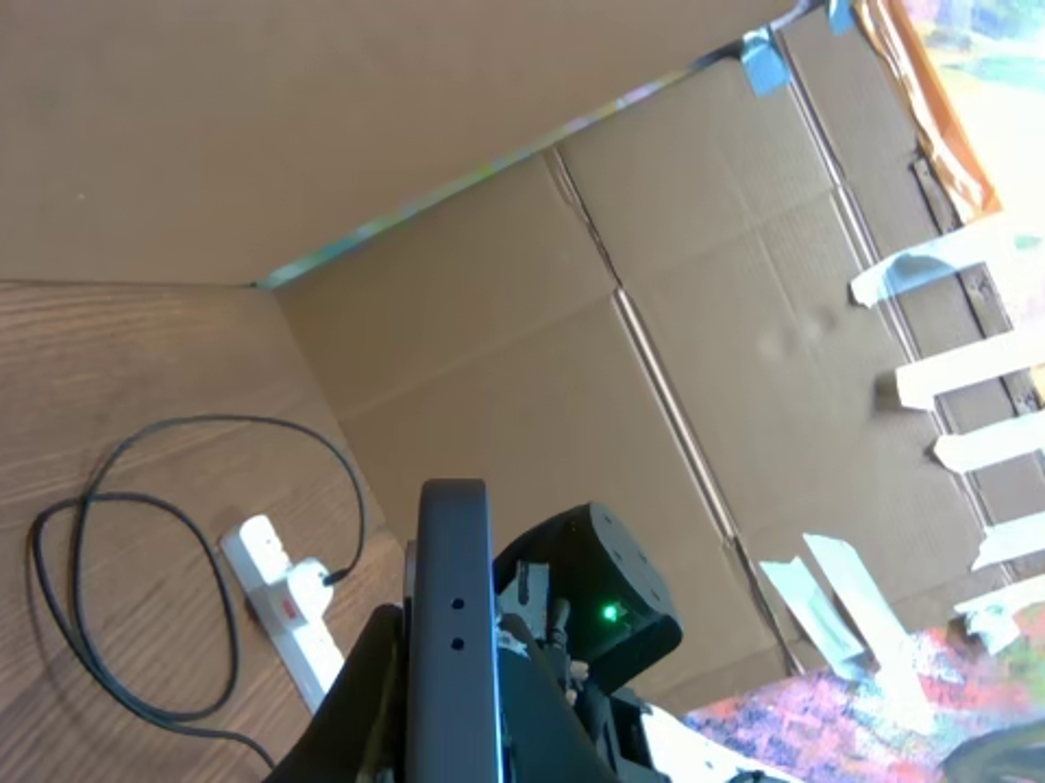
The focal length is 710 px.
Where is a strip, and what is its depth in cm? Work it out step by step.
Location: (810, 605)
Edge pixels: (780, 564), (861, 677)
Size in the image = sqrt((861 - 780)^2 + (677 - 564)^2) = 139 px
Actual size: about 19.4 cm
Distance = focal length * actual size / size in the image = 710 * 19.4 / 139 = 99.1 cm
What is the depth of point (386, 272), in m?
0.990
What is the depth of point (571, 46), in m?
0.622
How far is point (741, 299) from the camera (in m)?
0.922
